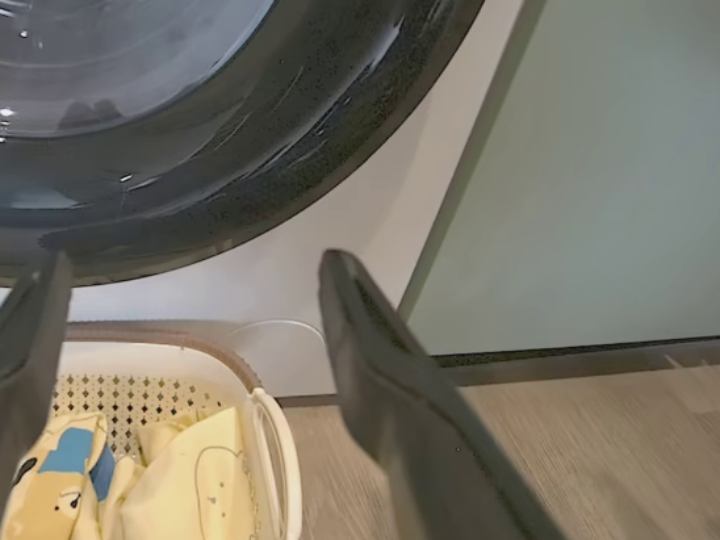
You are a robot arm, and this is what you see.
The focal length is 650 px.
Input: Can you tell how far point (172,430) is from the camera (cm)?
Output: roughly 52.8 centimetres
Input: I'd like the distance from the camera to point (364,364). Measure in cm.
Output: roughly 8.5 centimetres
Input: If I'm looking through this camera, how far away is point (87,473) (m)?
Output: roughly 0.497 metres
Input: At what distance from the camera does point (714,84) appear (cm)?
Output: roughly 51.5 centimetres
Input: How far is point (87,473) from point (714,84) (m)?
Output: roughly 0.549 metres
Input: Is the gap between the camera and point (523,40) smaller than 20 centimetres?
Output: no
